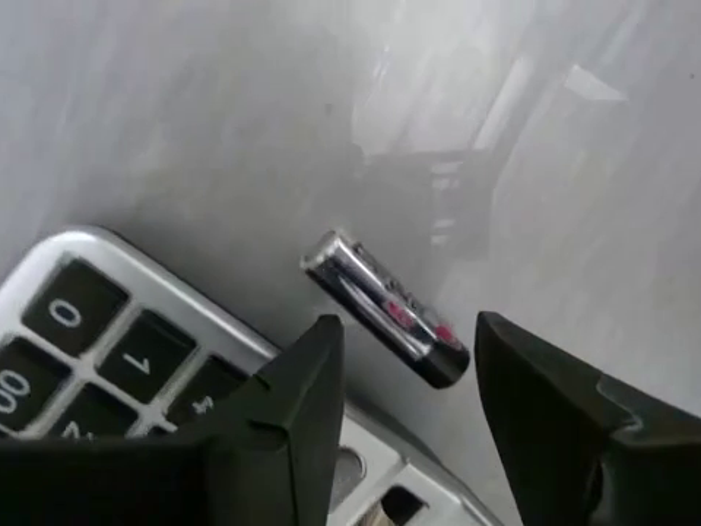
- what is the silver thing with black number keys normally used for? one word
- calculating
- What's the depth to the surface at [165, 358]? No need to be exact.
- 97 millimetres
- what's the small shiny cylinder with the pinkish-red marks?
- a battery
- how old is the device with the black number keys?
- Can't tell its age from a photo.
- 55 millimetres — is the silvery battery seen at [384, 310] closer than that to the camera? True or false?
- False
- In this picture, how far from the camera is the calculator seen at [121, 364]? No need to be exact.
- 97 millimetres
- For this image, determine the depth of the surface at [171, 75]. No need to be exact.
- 99 millimetres
